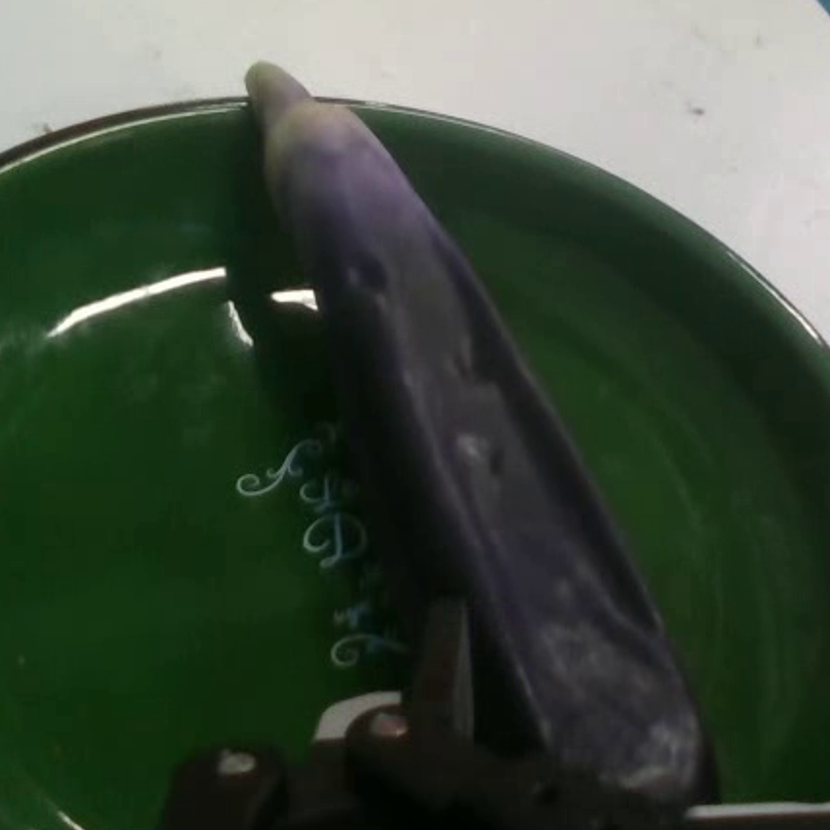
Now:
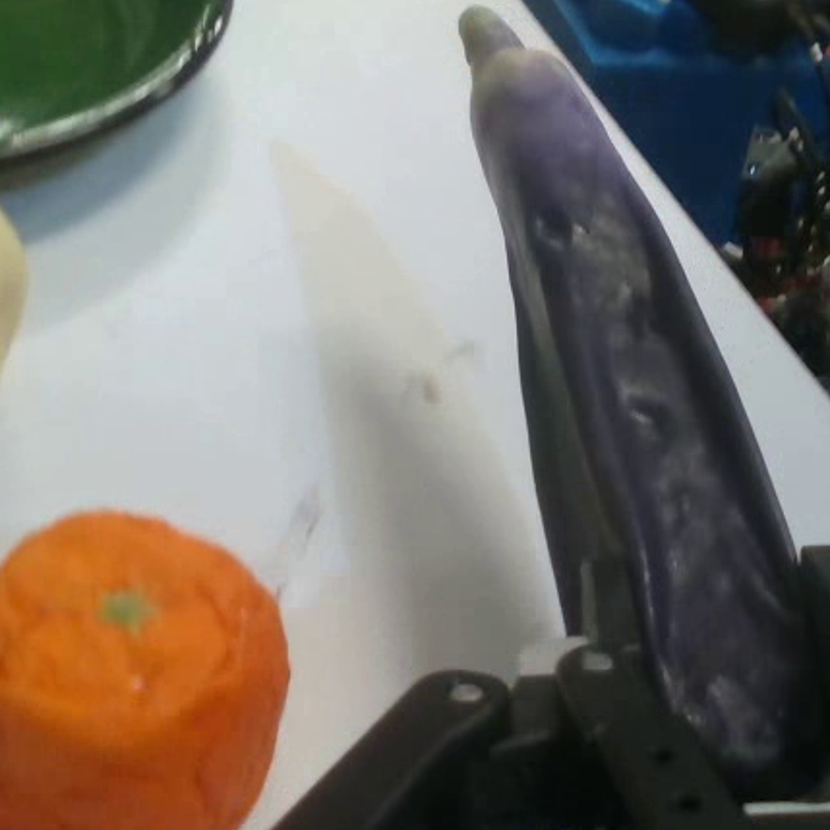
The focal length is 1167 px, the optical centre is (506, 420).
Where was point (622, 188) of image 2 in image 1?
moved
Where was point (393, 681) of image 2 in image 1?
out of view
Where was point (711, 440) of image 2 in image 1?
moved
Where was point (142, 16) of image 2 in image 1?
[759, 543]
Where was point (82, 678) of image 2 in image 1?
out of view
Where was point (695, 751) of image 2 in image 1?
on the gripper
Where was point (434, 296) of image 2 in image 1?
out of view
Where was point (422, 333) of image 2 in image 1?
out of view
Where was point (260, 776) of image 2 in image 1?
out of view
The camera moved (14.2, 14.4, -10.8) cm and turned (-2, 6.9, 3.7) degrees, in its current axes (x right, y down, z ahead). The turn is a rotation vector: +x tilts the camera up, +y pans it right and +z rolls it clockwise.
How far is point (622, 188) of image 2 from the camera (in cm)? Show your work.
In image 1: it moved, so can't triangulate
Depth by eye ≈ 21.0 cm
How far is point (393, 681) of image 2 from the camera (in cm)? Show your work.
In image 1: out of view, so can't triangulate
Depth by eye ≈ 26.1 cm
